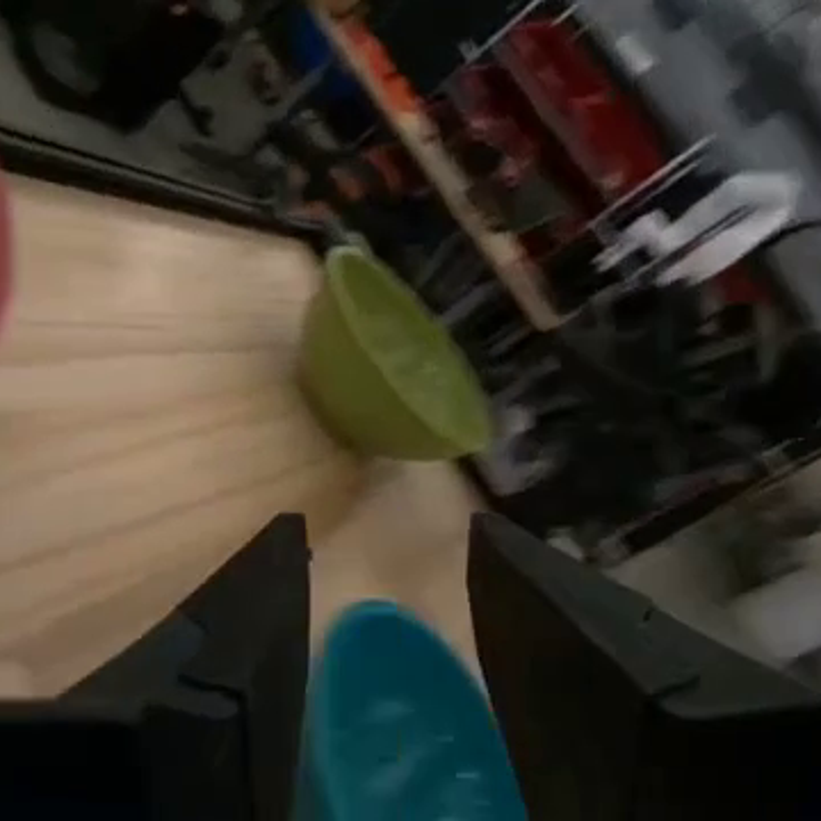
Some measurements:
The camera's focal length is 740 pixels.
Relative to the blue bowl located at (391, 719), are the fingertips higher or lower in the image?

The fingertips are higher in the image.

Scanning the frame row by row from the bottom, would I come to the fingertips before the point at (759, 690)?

No.

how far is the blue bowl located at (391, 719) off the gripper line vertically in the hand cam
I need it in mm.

Should be 203 millimetres down.

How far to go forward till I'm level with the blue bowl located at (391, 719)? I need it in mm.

That'd be 188 millimetres.

